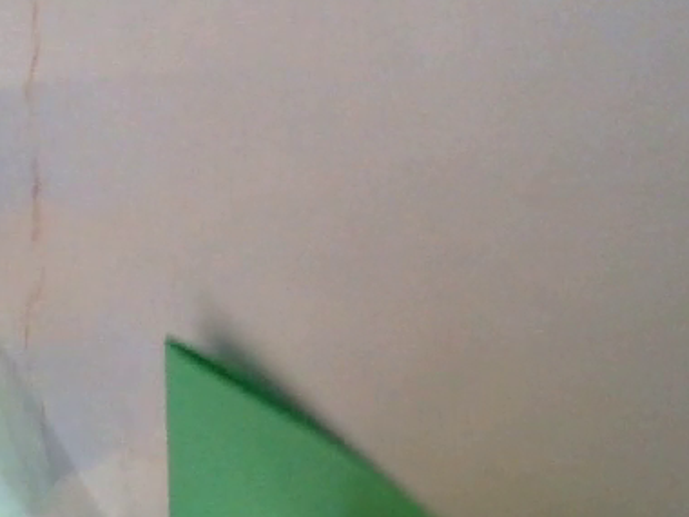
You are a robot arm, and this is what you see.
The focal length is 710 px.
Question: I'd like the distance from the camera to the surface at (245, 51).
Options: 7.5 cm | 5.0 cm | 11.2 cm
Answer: 7.5 cm

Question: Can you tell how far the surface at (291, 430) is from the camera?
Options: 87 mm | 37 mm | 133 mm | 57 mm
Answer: 87 mm

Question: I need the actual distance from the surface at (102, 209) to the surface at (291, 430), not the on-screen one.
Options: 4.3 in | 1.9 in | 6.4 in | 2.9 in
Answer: 1.9 in

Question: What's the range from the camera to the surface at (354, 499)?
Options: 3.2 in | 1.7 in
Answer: 3.2 in

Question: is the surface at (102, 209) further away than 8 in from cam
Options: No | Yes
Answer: No

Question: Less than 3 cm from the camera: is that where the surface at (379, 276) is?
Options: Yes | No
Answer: No

